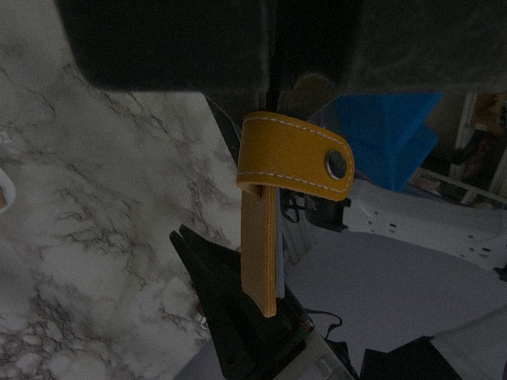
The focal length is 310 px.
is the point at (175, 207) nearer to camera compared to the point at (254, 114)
Nope.
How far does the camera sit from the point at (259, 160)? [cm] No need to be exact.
9 centimetres.
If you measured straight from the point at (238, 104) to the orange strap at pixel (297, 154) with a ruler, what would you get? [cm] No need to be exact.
2 centimetres.
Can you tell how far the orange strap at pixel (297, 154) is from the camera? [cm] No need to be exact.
9 centimetres.
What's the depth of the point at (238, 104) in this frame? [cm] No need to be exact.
9 centimetres.
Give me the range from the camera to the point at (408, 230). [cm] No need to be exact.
40 centimetres.
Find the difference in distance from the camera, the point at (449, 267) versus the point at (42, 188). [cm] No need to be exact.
33 centimetres.
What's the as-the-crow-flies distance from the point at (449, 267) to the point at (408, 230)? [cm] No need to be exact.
33 centimetres.
